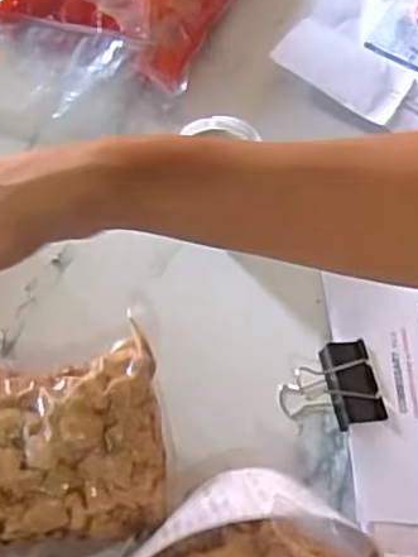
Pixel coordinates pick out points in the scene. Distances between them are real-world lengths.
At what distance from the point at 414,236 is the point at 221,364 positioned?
21.5 centimetres

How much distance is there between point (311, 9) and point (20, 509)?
0.450m

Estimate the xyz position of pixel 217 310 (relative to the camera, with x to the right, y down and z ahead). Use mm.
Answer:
(6, 19, 499)

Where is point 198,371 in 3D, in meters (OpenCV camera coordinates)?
(-0.006, 0.057, 0.487)

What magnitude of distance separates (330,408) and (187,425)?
8.9cm

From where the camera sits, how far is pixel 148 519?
41.5cm

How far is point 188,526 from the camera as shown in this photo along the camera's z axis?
376 mm

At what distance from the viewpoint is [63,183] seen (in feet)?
0.967

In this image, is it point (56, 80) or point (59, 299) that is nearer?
point (59, 299)

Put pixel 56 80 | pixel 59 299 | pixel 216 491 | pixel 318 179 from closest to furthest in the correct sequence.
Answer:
pixel 318 179 → pixel 216 491 → pixel 59 299 → pixel 56 80

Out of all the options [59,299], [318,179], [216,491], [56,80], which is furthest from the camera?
[56,80]

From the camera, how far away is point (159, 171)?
0.972ft

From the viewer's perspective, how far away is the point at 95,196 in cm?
30.1

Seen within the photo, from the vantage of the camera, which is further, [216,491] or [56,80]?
[56,80]

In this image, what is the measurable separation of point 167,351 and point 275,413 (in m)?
0.078

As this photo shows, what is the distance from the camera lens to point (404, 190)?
11.61 inches

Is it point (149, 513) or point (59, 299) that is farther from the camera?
point (59, 299)

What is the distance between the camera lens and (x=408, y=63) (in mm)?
602

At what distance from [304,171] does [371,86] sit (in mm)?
319

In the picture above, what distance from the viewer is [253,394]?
0.485m

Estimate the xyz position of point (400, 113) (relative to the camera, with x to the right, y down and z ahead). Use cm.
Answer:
(15.3, -13.1, 57.3)

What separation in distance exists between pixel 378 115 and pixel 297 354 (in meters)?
0.204

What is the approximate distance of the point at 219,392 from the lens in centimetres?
48.4
